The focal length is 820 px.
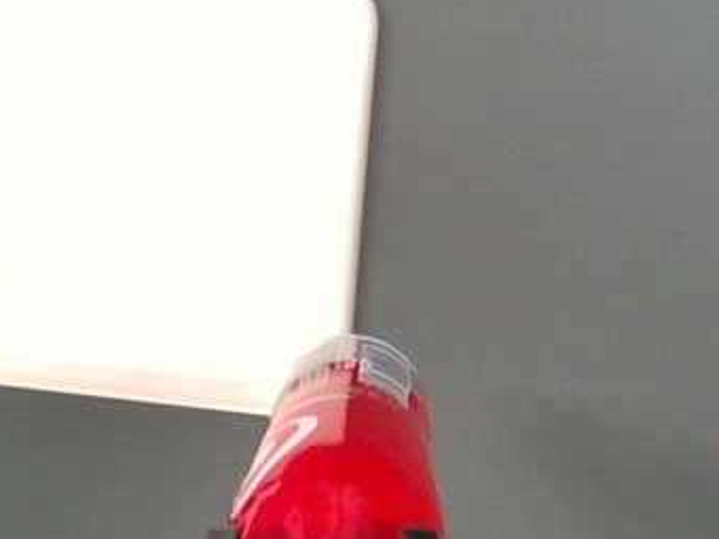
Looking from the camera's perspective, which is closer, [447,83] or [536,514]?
[447,83]

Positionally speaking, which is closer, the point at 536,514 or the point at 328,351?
the point at 328,351

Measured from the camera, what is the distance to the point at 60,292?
1.665 feet

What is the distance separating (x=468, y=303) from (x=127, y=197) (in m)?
0.22

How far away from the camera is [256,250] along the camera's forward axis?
495 mm

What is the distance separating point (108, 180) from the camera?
496mm

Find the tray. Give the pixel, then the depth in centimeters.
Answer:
(56, 144), 49.5 centimeters

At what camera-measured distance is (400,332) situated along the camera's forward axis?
1.632ft

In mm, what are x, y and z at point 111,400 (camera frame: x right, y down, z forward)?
(-158, 84, 516)

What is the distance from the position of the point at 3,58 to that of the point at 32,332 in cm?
16.8

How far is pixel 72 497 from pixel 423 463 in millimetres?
386

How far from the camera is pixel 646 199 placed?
0.48 m

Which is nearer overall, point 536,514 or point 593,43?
point 593,43

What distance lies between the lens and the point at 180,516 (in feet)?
1.72

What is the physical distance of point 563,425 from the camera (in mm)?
498

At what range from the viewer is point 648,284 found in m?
0.48

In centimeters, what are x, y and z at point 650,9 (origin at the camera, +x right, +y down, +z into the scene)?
(16.4, -14.7, 46.3)

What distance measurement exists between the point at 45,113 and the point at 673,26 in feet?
1.22
